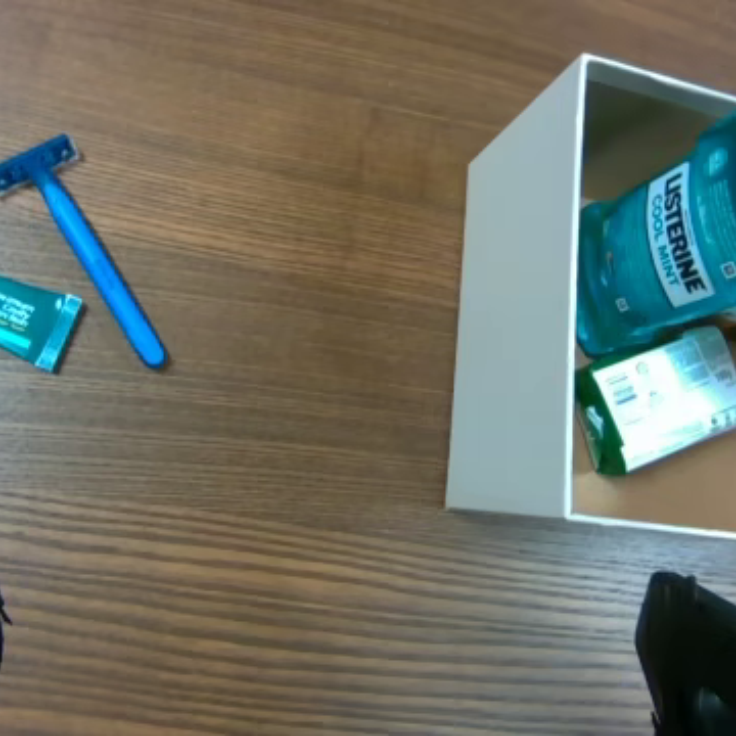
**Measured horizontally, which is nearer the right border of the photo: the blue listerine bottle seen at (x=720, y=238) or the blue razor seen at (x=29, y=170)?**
the blue listerine bottle

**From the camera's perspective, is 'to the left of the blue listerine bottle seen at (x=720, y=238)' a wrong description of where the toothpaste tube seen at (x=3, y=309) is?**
no

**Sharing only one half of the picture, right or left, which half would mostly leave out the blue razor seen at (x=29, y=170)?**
right

